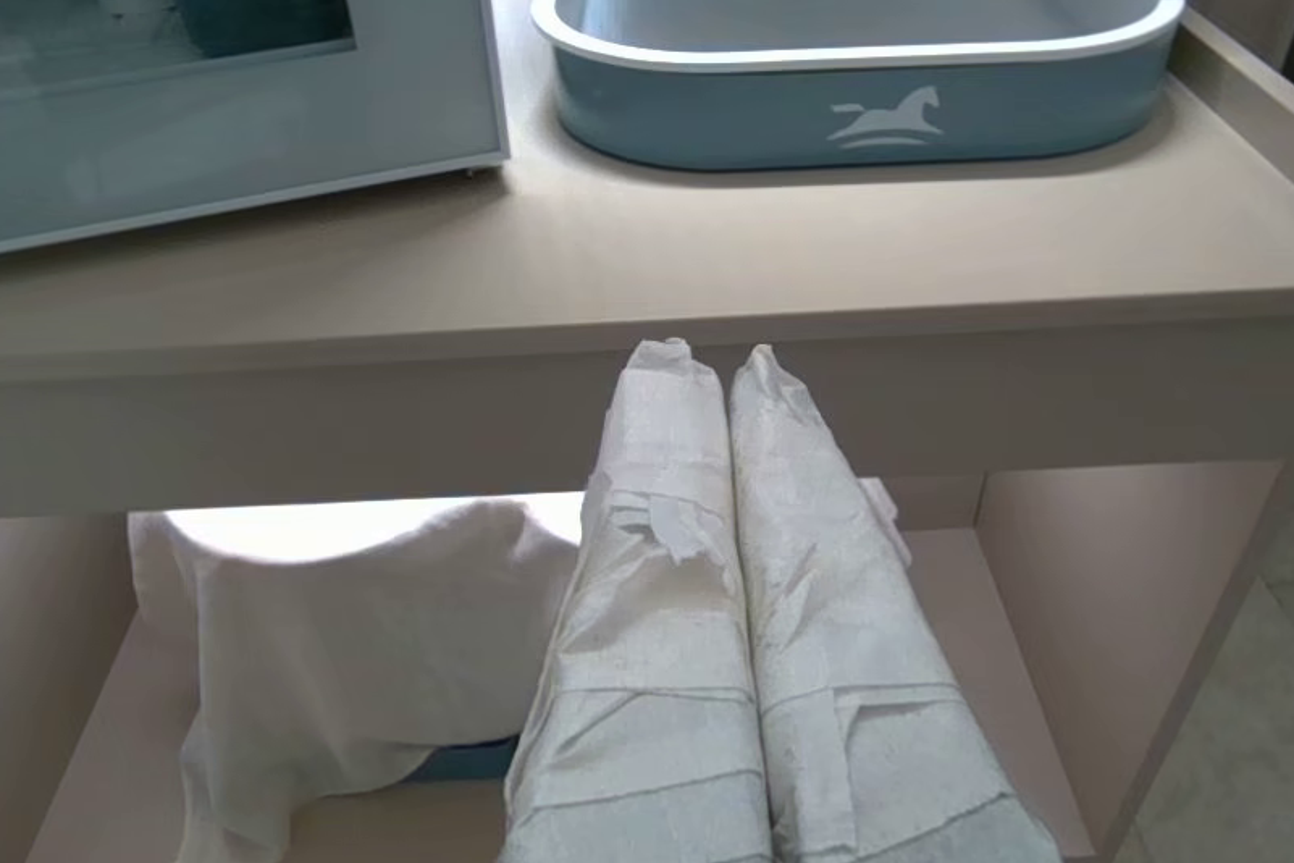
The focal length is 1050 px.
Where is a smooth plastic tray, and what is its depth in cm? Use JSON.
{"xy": [860, 23], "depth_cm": 68.3}
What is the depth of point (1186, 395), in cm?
48.2
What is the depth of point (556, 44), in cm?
52.7
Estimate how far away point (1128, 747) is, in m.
0.716
